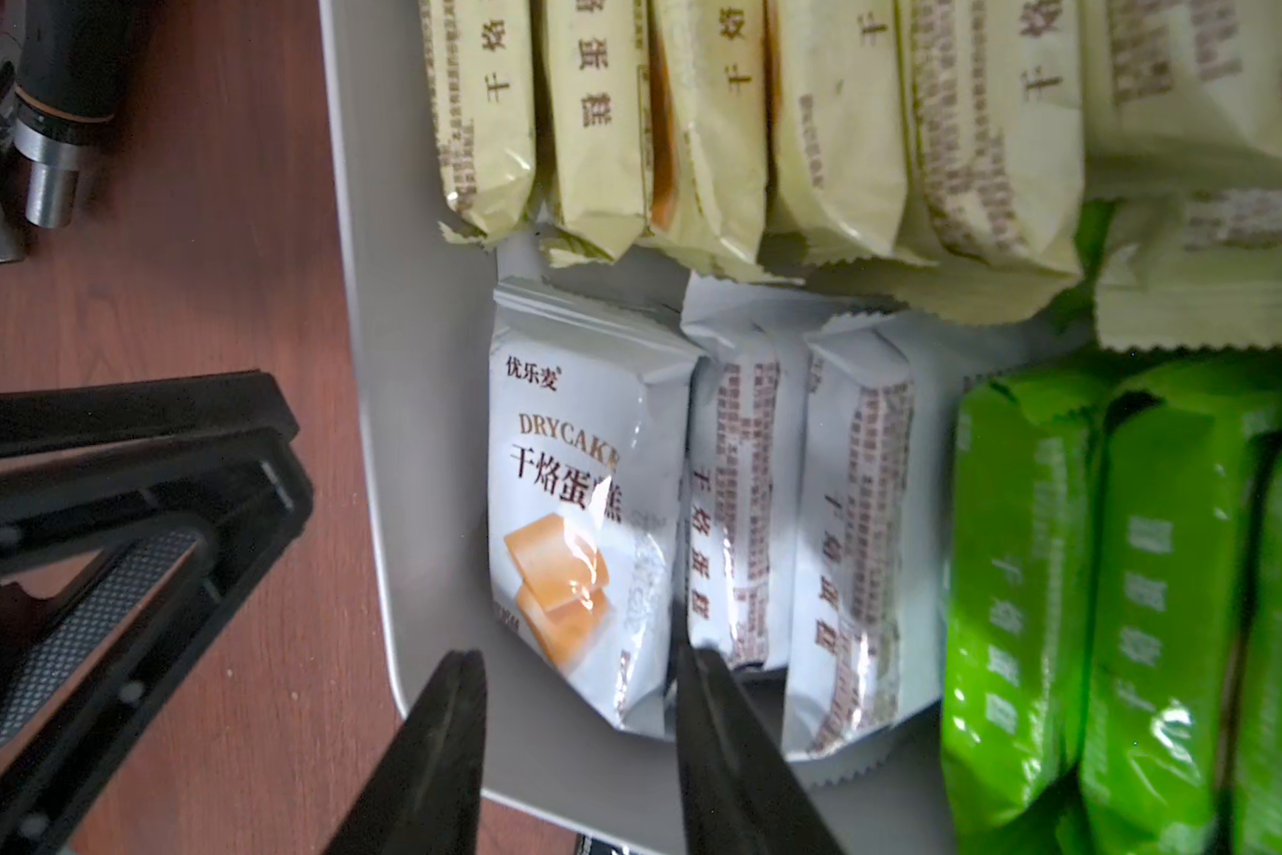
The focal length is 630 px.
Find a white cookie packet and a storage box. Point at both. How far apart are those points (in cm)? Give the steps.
White cookie packet: at (585, 505), depth ≈ 12.3 cm
Storage box: at (387, 404), depth ≈ 12.2 cm
Difference in the image plane ≈ 4.3 cm
Depth difference = 12.3 − 12.2 = 0.1 cm
Straight-line distance = √(difference in the image plane² + depth difference²) = √(4.3² + 0.1²) = 4.3 cm
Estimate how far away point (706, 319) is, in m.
0.114
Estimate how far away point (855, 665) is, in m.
0.106
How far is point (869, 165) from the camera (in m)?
0.092
